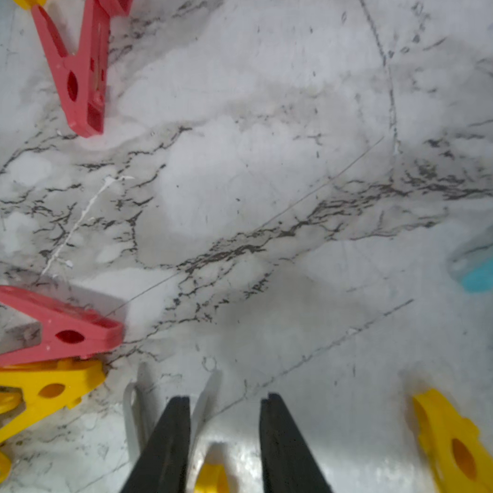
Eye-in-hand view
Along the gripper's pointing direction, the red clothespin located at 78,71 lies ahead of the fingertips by 7.3 cm.
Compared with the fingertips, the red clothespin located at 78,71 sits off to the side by 5.8 cm to the left.
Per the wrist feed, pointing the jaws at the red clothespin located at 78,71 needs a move up.
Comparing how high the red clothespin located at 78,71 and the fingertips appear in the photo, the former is higher.
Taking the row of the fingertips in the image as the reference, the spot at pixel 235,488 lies below it.
